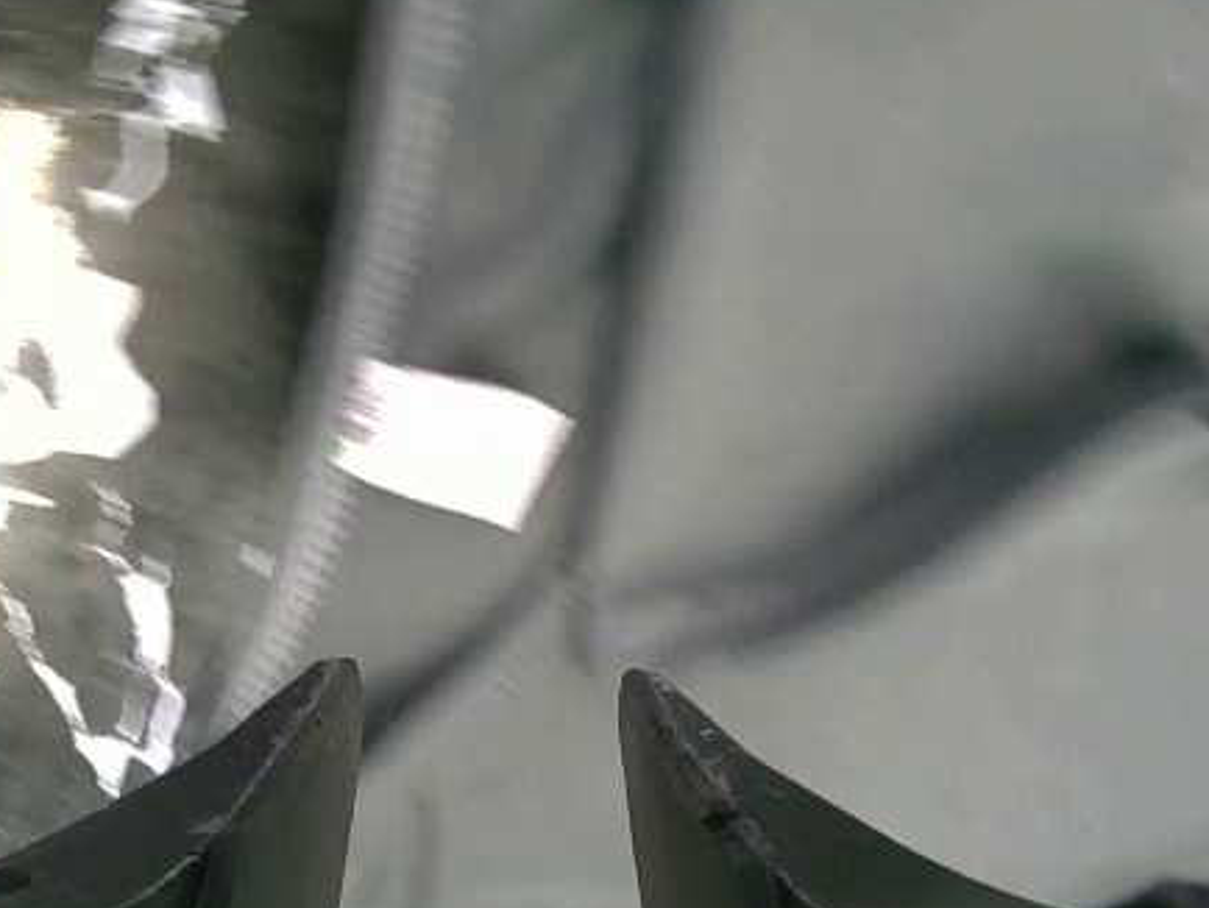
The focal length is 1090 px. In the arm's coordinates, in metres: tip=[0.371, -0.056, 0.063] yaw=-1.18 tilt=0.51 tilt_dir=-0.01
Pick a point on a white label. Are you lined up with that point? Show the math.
White label: pixel (472, 447)
Where the gripper would land: (428, 543)
Offset right in the picture ≈ 0.009 m
Offset up in the picture ≈ 0.018 m
Picture right, in the arm's axes = (cos(yaw), sin(yaw)) = (cos(-1.18), sin(-1.18)) = (0.381, -0.925)
Picture up, in the arm's axes = (-sin(yaw), cos(yaw)) = (0.925, 0.381)
Move = offset right * picture right + offset up * picture up = 0.009 * (0.381, -0.925) + 0.018 * (0.925, 0.381) = (0.020, -0.001) m
New position = tip + move = (0.371, -0.056) + (0.020, -0.001) = (0.391, -0.057) m
Length of the move = sqrt(0.020^2 + (-0.001)^2) = 0.02002 m
Lined up (within 0.02 m)? 0.02002 >= 0.02, so no
